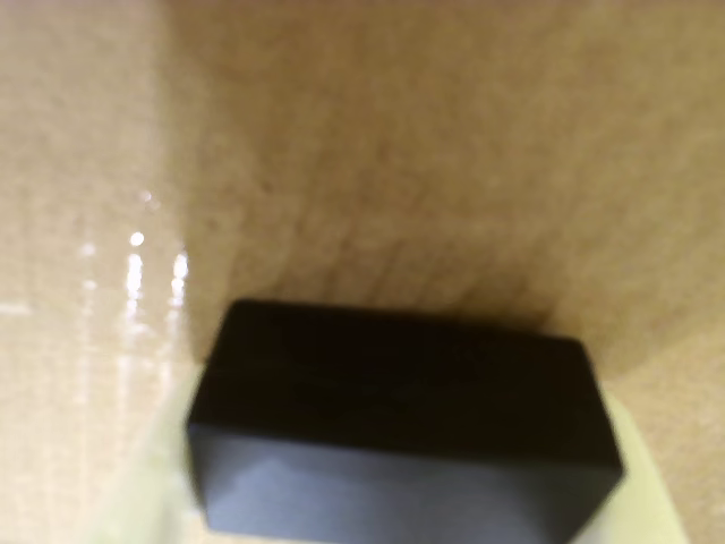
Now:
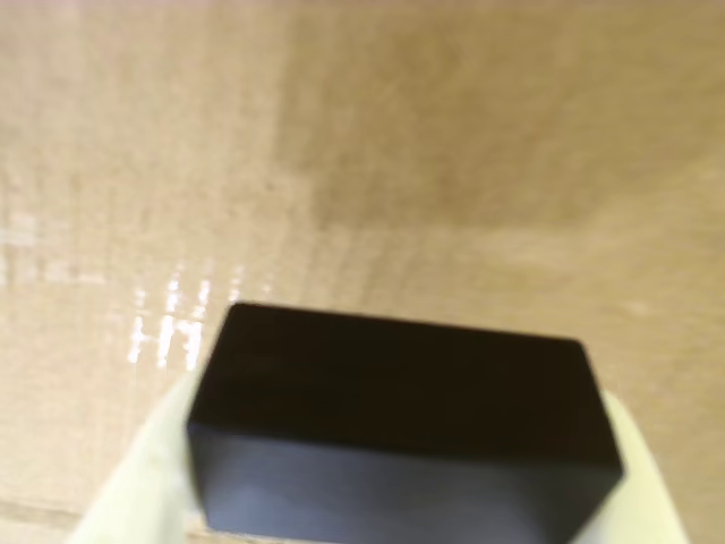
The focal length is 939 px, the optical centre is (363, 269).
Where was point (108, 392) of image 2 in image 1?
[52, 437]
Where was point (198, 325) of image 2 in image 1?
[167, 363]
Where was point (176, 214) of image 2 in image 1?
[127, 228]
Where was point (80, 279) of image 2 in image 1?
[4, 303]
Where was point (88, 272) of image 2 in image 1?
[14, 295]
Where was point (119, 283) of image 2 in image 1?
[56, 311]
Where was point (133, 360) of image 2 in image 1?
[81, 403]
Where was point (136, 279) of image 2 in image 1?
[78, 307]
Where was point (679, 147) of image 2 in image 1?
out of view
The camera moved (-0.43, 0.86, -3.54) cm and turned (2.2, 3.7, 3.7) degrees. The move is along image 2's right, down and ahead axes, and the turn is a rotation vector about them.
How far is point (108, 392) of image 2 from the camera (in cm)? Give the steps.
Same point in image 1: (52, 437)
Lens distortion: small
With the camera's turn undone = (52, 437) rotated by (-2.2, -3.7, -3.7) degrees = (-7, 501)
Parallax in x = -7 - 108 = -115 px
Pixels from centre = -7 - 363 = -370 px
Depth = (focal length * move right - pixels from centre * move ahead) / parallax = (939 * (-0.43) - (-370) * (-3.54)) / (-115) = (-403.77 - 1309.8) / (-115) = -1713.57 / (-115) = 14.9 cm
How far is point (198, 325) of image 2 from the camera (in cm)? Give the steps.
Same point in image 1: (167, 363)
Lens distortion: small
With the camera's turn undone = (167, 363) rotated by (-2.2, -3.7, -3.7) degrees = (110, 416)
Parallax in y = 416 - 325 = 91 px
Pixels from centre = 416 - 269 = 147 px
Depth = (focal length * move down - pixels from centre * move ahead) / parallax = (939 * 0.86 - 147 * (-3.54)) / 91 = (807.54 - (-520.38)) / 91 = 1327.92 / 91 = 14.6 cm
